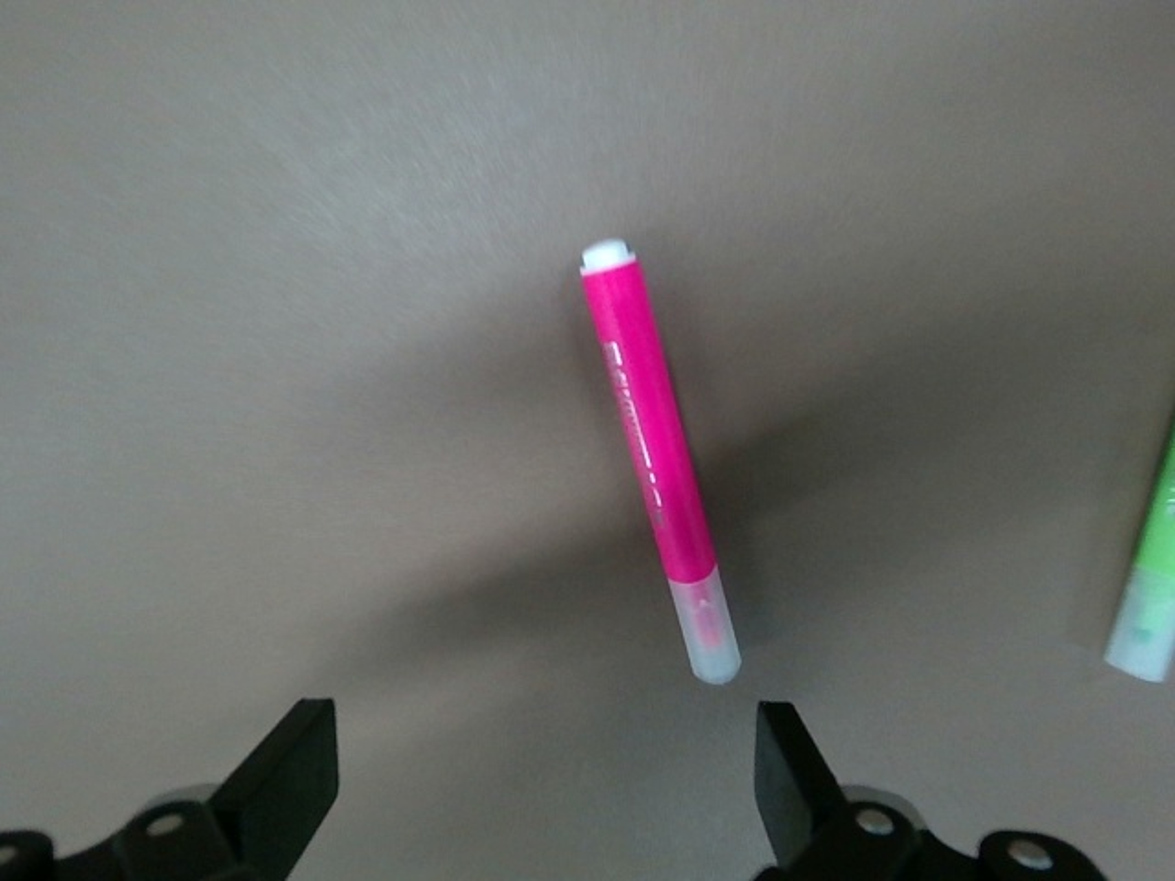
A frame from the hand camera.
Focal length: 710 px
Input: In the real world, how wide is the pink marker at (614, 283), in inches?
Output: 0.6
Input: distance camera the pink marker at (614, 283)
I need it in inches.
Output: 7.1
Input: So how far is the pink marker at (614, 283) from the lime-green marker at (1141, 650), in inches?
Output: 8.3
Input: What is the distance between the camera and the lime-green marker at (1141, 650), in inches?
Output: 9.1
